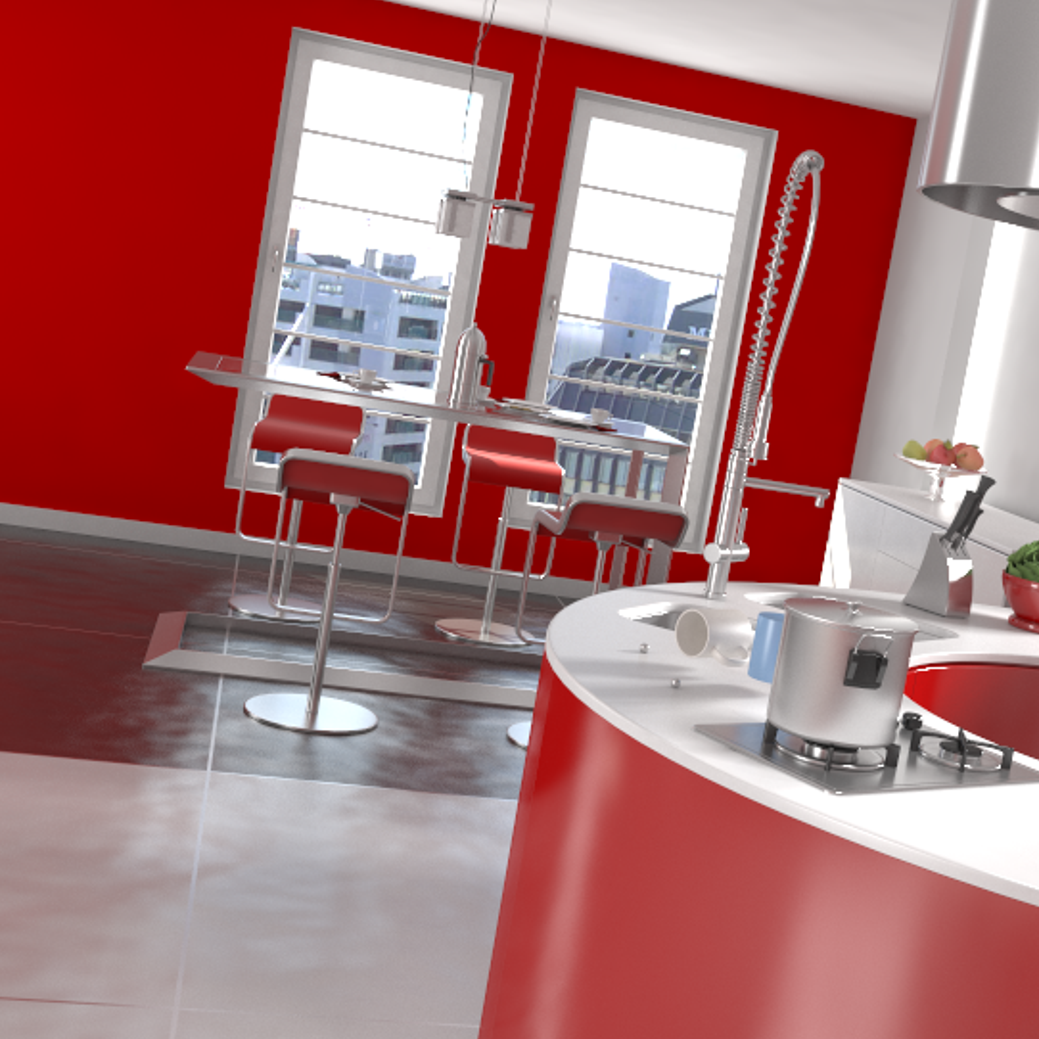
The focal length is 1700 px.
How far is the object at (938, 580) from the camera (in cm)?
389.5
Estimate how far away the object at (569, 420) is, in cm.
595.9
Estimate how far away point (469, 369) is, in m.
6.029
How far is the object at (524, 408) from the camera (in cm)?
614.1
